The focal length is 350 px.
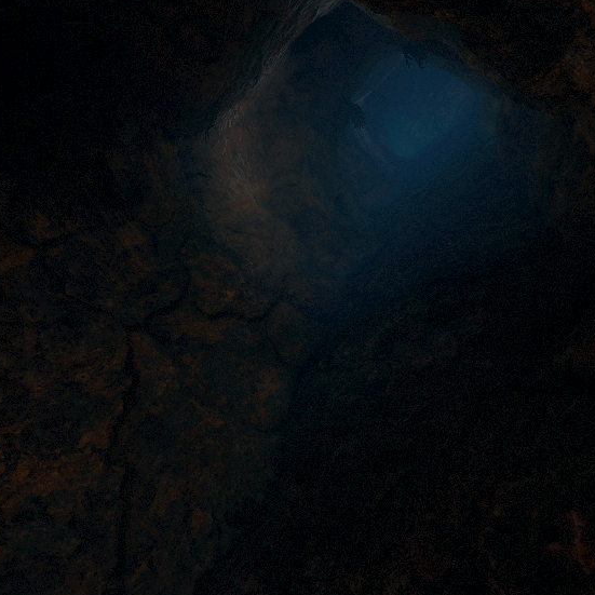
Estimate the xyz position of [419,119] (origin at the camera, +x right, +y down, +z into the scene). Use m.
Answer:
(8.38, -12.30, 24.49)

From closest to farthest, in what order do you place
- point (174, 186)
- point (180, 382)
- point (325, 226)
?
point (180, 382)
point (174, 186)
point (325, 226)

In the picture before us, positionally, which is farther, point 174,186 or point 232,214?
point 232,214

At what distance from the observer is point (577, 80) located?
320 cm

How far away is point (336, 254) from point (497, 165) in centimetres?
440

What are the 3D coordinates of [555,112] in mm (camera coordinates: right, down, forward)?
(2700, -1937, 3803)

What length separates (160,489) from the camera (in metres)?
3.81

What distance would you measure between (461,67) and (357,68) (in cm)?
332

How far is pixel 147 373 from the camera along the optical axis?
4393mm

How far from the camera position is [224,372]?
17.6 feet

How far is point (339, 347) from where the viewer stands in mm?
5516

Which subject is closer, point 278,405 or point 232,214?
point 278,405

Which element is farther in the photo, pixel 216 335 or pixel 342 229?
pixel 342 229

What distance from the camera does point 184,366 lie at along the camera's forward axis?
194 inches

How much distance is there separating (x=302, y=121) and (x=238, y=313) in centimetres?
649

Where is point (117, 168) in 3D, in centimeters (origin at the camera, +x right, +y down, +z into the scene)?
(-269, -191, 501)

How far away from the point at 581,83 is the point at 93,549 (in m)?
6.40

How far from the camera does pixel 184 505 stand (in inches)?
147

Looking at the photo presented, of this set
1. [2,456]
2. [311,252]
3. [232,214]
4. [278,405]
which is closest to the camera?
[2,456]

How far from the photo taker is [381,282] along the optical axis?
699 centimetres

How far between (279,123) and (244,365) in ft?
22.3

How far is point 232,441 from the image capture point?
4.22 meters

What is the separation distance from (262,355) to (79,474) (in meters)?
3.09
